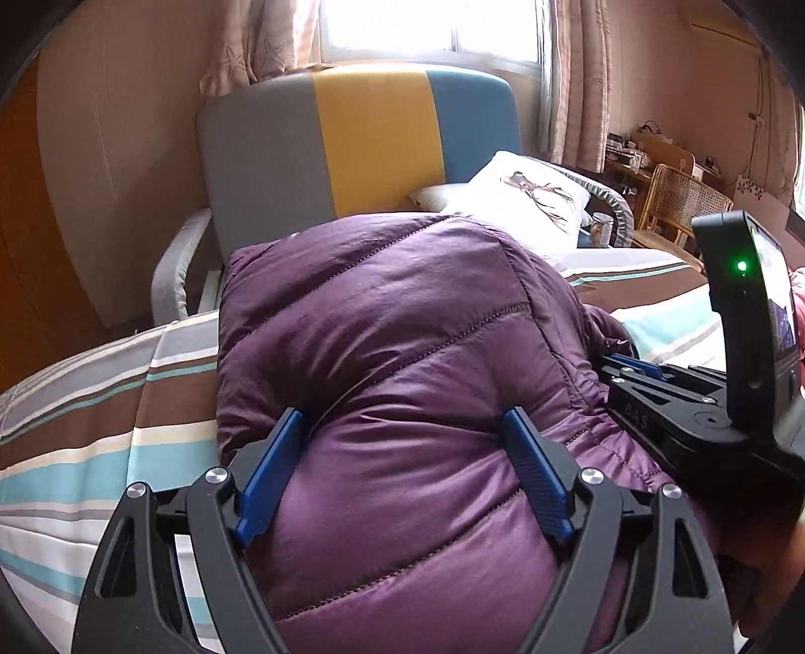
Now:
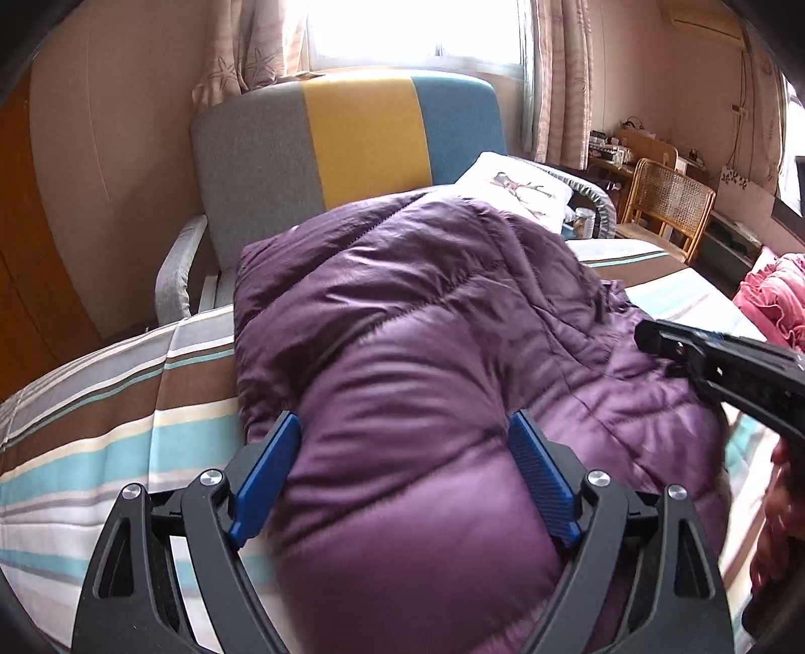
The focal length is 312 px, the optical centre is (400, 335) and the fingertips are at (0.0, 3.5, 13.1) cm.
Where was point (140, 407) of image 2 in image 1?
[121, 420]
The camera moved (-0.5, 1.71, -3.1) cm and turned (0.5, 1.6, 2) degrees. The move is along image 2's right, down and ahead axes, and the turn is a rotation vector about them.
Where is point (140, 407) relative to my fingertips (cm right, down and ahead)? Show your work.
Same point in image 1: (121, 420)
Lens distortion: too large to triangulate
Estimated depth ≈ 19.8 cm
Right of the camera ≈ -23.0 cm
Down from the camera ≈ 6.4 cm
From the fingertips = (right, down, depth) − fingertips = (-23.0, 6.4, 19.8) − (0.0, 3.5, 13.1) = (-23.0, 2.9, 6.7) cm
Between the fingers? no
